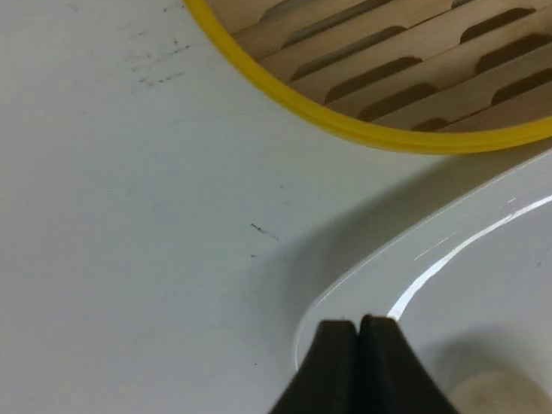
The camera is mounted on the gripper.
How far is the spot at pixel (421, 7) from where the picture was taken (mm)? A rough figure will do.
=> Somewhere near 274mm.
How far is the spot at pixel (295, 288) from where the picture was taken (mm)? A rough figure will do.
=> Somewhere near 317mm.
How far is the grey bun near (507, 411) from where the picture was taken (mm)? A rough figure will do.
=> Somewhere near 272mm.
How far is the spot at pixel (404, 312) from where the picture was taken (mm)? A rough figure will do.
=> Somewhere near 307mm.
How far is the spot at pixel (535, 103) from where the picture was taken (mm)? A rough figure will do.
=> Somewhere near 269mm.
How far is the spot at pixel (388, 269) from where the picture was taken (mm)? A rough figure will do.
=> Somewhere near 305mm.
